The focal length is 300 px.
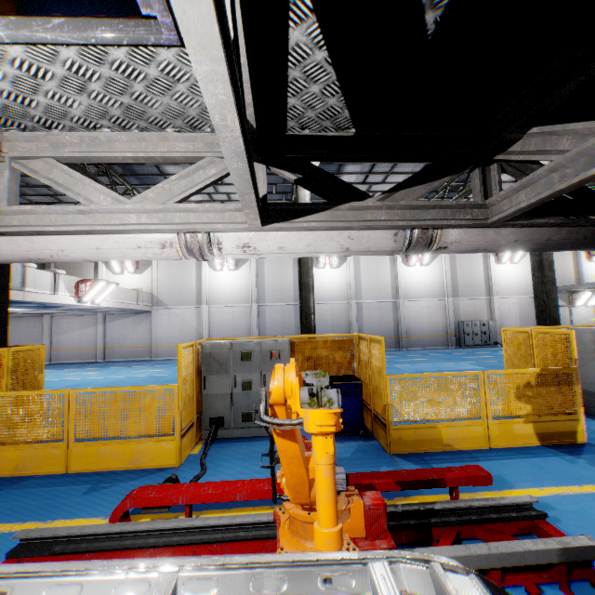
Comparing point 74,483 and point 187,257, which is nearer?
point 187,257

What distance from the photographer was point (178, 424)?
560cm

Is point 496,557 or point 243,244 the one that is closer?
point 243,244

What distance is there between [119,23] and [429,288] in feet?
86.5

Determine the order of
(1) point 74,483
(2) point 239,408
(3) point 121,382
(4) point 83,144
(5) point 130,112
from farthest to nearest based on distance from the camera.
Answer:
(3) point 121,382
(2) point 239,408
(1) point 74,483
(4) point 83,144
(5) point 130,112

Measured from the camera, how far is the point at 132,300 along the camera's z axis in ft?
68.0

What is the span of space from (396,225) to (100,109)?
239 cm

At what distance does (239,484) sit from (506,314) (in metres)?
28.1

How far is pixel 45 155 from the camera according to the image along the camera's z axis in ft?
7.74

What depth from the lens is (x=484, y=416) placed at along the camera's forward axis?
5.92 m

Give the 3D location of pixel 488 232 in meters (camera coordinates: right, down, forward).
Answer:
(1.71, -0.58, 2.67)

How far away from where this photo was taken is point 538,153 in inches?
79.3

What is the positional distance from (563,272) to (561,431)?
26753 millimetres

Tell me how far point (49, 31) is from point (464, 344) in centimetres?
2743

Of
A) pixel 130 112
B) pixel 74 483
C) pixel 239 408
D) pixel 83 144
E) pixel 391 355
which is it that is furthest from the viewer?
pixel 391 355

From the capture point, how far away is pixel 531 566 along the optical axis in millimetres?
2926

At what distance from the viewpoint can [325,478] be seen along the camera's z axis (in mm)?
1953

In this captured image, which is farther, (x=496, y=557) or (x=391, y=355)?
(x=391, y=355)

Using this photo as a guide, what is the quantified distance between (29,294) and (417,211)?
50.1 ft

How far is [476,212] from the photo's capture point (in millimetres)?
2549

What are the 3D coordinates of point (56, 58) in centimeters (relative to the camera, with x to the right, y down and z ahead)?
(-140, -139, 173)

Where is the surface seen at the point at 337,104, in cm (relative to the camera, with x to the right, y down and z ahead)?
(30, -141, 218)

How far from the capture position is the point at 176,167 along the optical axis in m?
12.4
